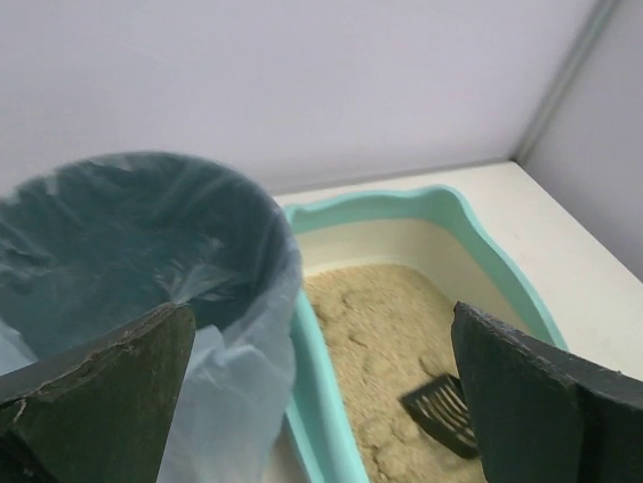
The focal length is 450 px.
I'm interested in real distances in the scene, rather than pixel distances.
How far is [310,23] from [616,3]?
57.0 centimetres

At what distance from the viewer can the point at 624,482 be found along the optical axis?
0.207ft

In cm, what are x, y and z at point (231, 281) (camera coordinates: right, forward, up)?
(-9.0, 44.5, -4.0)

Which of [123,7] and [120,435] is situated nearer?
[120,435]

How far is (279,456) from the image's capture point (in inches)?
19.41

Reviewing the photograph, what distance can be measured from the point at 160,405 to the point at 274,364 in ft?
0.62

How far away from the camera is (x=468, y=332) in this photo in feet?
0.43

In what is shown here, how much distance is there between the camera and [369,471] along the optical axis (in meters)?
0.48

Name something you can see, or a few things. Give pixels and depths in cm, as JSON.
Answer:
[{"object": "bluish bag liner", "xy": [228, 413], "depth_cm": 27.9}]

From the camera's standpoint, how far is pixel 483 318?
4.86 inches

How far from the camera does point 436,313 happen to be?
650mm

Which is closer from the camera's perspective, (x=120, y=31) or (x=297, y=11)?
(x=120, y=31)

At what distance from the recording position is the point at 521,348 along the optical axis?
3.92 inches

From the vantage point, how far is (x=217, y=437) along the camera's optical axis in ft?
0.94

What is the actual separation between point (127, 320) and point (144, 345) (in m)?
0.39

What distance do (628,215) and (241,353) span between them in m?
0.85

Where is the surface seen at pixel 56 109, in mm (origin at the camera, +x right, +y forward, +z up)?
(-347, 585, 173)

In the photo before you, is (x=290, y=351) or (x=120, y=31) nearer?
(x=290, y=351)
